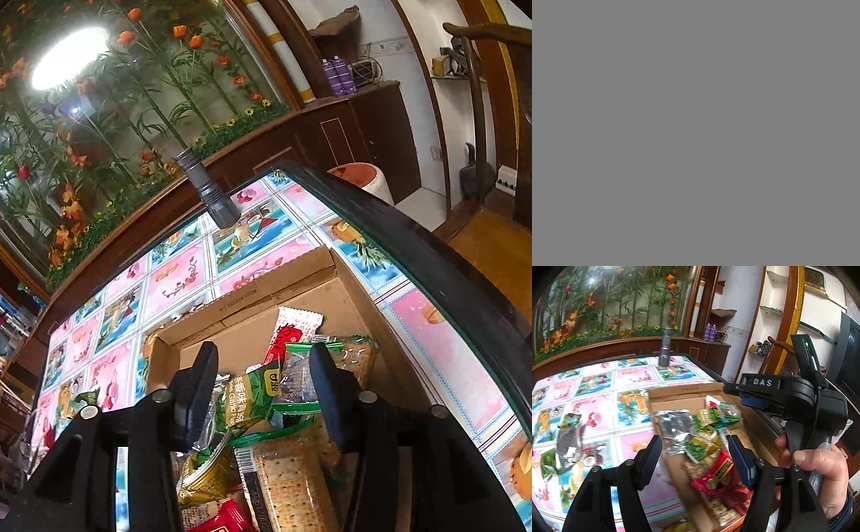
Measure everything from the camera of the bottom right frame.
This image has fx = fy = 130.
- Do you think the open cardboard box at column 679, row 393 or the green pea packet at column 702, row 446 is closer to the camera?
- The green pea packet
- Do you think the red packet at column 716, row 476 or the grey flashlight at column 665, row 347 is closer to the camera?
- The red packet
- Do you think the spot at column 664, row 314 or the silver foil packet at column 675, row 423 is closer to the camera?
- The silver foil packet at column 675, row 423
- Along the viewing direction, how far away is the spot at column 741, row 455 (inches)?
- 3.3 inches
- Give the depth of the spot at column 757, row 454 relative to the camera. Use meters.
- 0.211 meters
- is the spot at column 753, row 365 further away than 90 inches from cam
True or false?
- False
